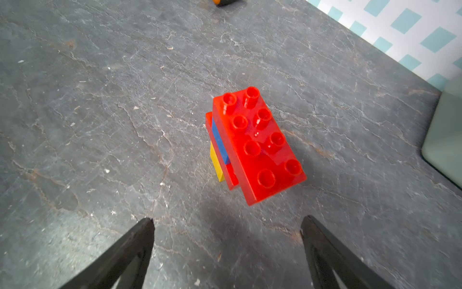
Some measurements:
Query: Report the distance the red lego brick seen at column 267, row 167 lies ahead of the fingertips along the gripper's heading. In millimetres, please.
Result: approximately 10 millimetres
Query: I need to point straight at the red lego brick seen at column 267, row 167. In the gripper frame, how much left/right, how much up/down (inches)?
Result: right: 0.8 inches; up: 1.4 inches
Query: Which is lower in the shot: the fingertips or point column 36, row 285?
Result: point column 36, row 285
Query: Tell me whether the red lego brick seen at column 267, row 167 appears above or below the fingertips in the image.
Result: above
